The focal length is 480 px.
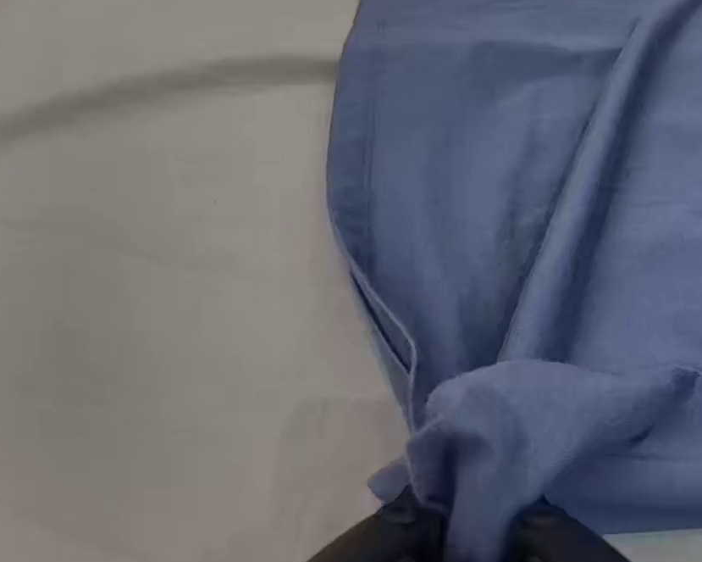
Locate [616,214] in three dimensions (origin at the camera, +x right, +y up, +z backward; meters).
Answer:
(0.110, 0.028, -0.178)

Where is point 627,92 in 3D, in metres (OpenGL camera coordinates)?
(0.146, 0.105, -0.218)

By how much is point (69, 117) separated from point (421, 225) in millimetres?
233

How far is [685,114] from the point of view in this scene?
21.1 centimetres

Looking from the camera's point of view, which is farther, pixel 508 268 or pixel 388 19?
pixel 388 19

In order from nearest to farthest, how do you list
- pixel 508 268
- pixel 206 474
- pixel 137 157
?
1. pixel 206 474
2. pixel 508 268
3. pixel 137 157

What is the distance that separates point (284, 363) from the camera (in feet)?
0.54

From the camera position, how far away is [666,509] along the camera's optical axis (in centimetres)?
11.1

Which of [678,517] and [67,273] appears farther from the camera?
[67,273]

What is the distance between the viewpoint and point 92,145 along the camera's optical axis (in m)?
0.24

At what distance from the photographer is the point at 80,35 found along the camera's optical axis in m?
0.33

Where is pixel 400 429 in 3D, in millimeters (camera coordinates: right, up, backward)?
(14, -46, -146)

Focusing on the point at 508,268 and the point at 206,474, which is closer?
the point at 206,474

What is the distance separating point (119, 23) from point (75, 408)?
30.7 cm

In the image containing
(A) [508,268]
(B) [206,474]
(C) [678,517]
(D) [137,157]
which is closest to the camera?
(C) [678,517]

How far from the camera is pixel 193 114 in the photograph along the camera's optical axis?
24.2 centimetres

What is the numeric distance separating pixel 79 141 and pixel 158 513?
0.20m

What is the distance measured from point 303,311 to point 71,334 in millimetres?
100

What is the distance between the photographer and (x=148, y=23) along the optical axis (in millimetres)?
317

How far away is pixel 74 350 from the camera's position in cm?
17.6

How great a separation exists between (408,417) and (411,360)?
0.064 feet

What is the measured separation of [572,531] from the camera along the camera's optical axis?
0.08m

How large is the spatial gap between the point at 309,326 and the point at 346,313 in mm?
14
